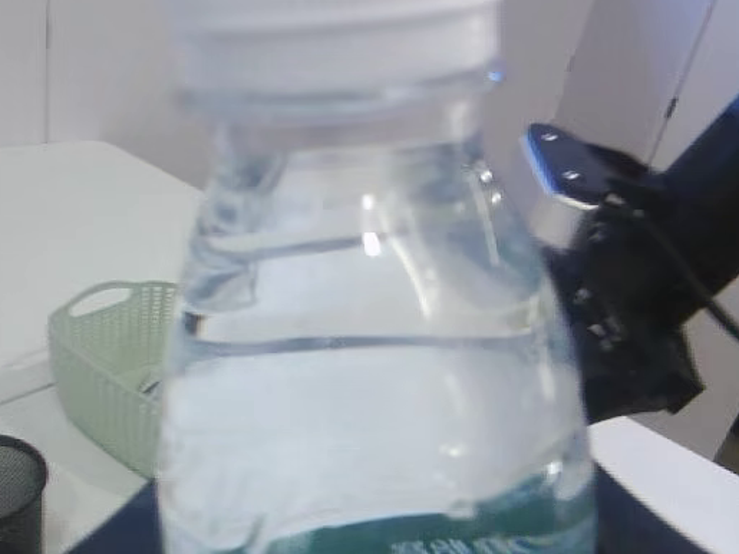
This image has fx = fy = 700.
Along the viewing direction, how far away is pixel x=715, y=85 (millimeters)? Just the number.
1450
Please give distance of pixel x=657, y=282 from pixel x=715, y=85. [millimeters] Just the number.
1351
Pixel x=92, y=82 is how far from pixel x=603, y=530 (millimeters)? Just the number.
1295
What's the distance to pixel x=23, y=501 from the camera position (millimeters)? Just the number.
428
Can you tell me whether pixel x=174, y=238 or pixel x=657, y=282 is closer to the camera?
pixel x=657, y=282
